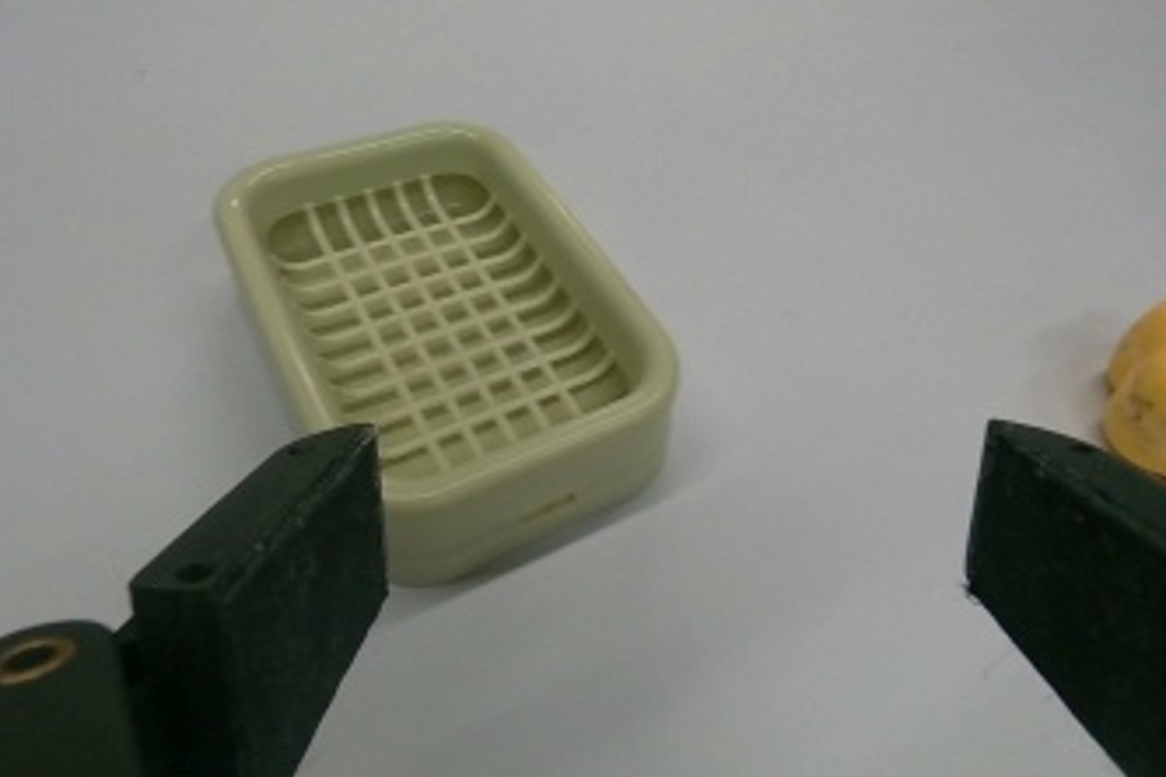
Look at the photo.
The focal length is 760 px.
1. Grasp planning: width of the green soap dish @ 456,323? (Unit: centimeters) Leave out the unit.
8.4
